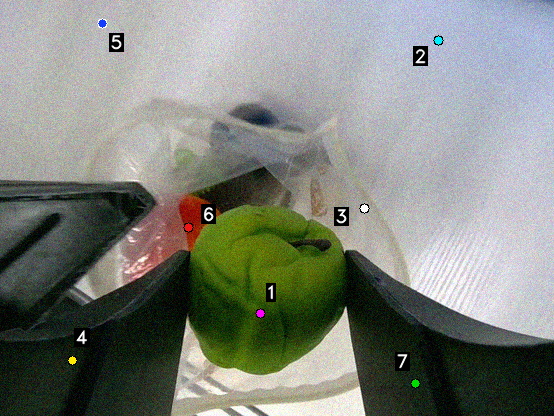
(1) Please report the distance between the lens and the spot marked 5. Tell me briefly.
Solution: The spot marked 5 is at a depth of 35.7 centimeters.
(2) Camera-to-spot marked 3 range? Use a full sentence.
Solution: The photo places the spot marked 3 at a depth of 29.9 centimeters.
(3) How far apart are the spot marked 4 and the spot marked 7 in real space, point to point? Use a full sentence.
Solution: The spot marked 4 and the spot marked 7 sit about 6.7 centimeters from each other.
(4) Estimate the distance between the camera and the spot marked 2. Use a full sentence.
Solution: Along the camera's viewing axis, the spot marked 2 is 27.8 centimeters out.
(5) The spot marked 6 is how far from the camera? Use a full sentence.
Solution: Measured from the camera, the spot marked 6 is 23.6 centimeters away.
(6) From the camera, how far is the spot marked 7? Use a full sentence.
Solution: The z-distance from the camera to the spot marked 7 is 7.4 centimeters.
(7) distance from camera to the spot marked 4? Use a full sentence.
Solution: From the lens, the spot marked 4 is about 5.6 centimeters away.
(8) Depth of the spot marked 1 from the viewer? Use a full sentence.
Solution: The photo places the spot marked 1 at a depth of 11.3 centimeters.
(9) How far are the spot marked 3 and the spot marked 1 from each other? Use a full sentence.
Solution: The actual distance between the spot marked 3 and the spot marked 1 is close to 20.6 centimeters.
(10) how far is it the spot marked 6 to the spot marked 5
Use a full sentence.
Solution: The spot marked 6 and the spot marked 5 sit about 26.8 centimeters from each other.
